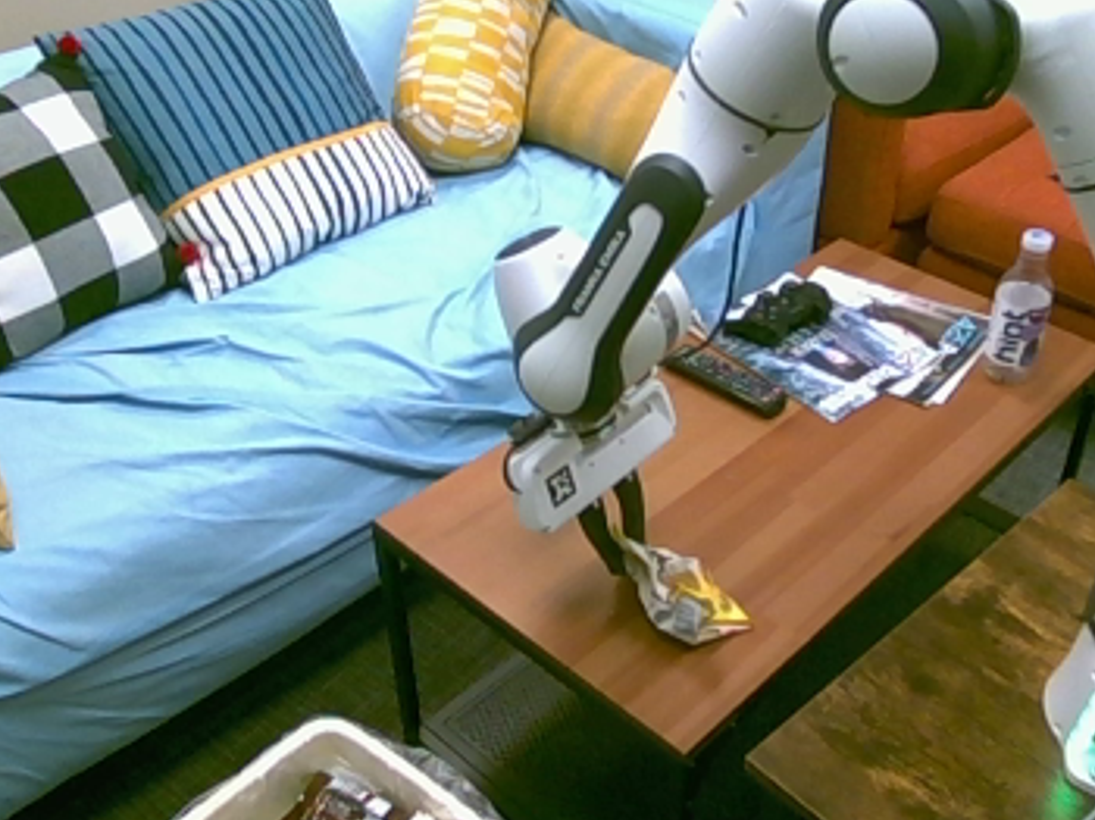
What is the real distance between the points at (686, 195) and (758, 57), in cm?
10.9
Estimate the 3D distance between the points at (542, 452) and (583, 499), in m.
0.07
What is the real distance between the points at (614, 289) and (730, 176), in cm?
12.4
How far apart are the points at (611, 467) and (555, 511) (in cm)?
7.9
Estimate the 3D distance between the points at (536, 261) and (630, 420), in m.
0.21
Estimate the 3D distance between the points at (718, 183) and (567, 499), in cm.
37.5
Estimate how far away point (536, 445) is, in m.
1.13
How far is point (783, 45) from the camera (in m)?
0.84
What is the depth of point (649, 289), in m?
0.94
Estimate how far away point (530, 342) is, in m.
1.00
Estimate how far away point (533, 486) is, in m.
1.12
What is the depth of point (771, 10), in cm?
83.6
